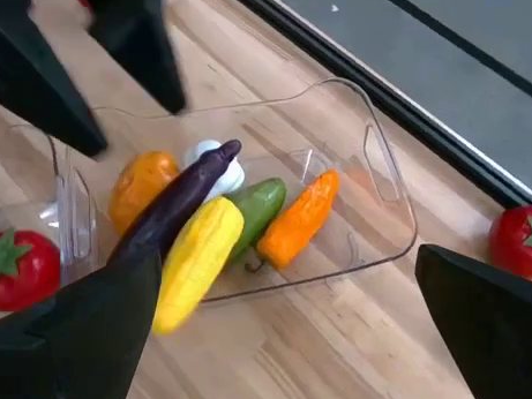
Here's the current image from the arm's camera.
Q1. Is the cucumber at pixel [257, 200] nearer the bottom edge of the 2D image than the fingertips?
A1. No

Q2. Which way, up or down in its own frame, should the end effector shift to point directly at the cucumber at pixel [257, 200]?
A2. Down

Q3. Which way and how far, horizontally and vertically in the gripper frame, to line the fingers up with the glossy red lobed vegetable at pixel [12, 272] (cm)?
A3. Left by 20.7 cm, then down by 10.2 cm

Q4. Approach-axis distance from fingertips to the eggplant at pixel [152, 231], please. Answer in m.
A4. 0.170 m

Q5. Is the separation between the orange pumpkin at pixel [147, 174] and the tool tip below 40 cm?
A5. Yes

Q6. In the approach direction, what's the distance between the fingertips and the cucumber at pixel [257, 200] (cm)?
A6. 23.7 cm

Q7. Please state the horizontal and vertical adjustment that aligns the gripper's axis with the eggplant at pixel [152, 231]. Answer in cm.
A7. Left by 9.5 cm, then down by 7.2 cm

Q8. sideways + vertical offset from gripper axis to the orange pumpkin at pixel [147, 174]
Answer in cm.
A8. Left by 11.2 cm, then down by 4.2 cm

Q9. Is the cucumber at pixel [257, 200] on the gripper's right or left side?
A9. Left

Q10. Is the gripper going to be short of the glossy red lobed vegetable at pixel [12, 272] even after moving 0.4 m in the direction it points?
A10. No

